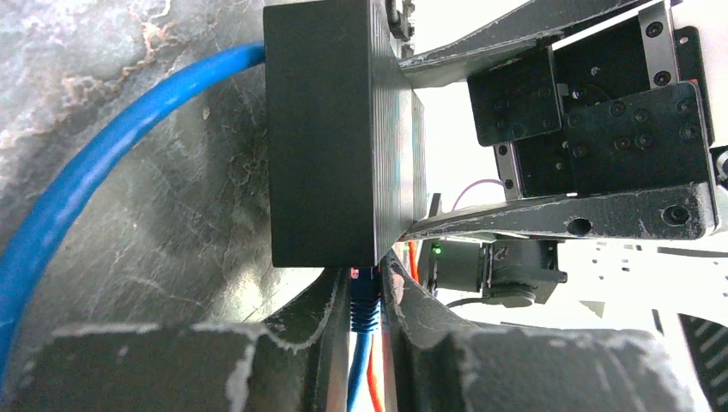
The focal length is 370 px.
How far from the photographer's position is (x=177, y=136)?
0.314 feet

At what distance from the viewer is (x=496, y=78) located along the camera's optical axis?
7.90 inches

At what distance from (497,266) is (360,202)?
362 mm

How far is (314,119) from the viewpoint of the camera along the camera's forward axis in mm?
91

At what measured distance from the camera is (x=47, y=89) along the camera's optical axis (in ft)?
0.221

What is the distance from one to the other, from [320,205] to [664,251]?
1.469ft

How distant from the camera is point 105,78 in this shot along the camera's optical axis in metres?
0.077

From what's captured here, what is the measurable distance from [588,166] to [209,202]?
16.6 centimetres

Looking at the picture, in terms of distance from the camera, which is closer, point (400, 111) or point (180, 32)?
point (180, 32)

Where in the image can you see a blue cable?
[86, 189]

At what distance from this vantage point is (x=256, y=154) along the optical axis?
12.8 cm

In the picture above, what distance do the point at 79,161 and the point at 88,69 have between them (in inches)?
0.83

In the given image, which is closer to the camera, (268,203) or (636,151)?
(268,203)

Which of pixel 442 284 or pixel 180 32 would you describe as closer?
pixel 180 32

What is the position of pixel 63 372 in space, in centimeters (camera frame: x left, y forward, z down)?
(2.7, 3.2, 1.4)

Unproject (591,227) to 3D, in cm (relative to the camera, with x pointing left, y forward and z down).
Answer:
(-9.4, 15.6, 0.8)

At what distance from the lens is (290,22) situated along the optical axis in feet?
0.293

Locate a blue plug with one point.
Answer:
(365, 296)

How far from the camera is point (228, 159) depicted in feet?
0.377
